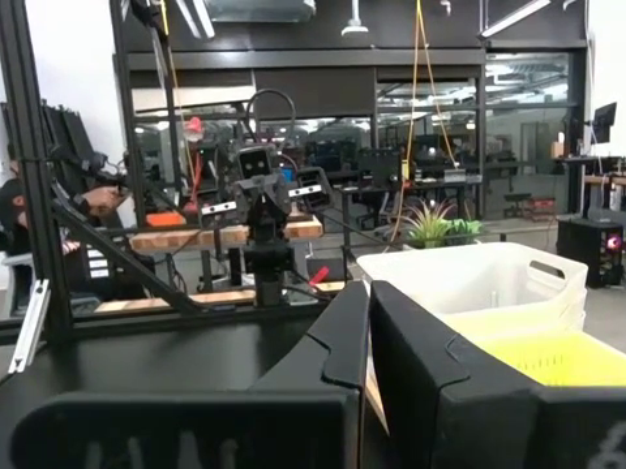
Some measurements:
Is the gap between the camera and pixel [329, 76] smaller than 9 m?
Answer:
yes
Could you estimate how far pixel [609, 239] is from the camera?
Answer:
3.06 m
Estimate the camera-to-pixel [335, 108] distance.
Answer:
4.36 m
